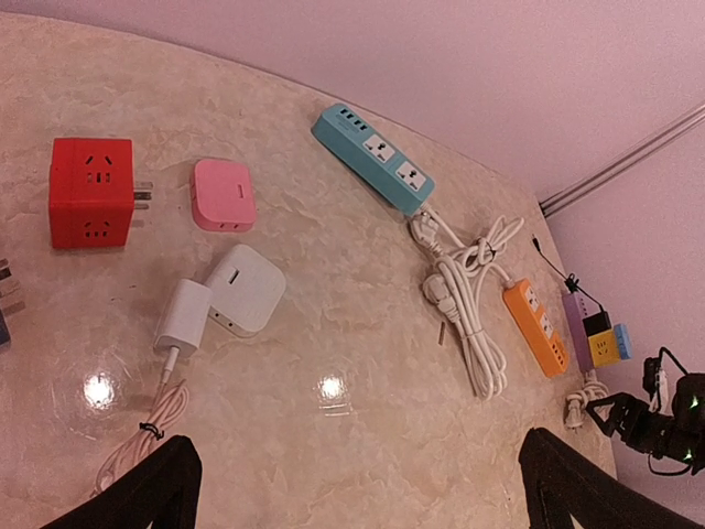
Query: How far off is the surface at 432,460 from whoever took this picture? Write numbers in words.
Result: Thirty-five centimetres
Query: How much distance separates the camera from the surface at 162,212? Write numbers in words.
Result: Twenty-nine centimetres
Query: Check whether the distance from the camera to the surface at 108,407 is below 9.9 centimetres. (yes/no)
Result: No
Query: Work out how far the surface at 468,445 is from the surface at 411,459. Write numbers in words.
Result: Nine centimetres
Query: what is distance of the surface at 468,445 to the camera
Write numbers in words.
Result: Thirty-nine centimetres
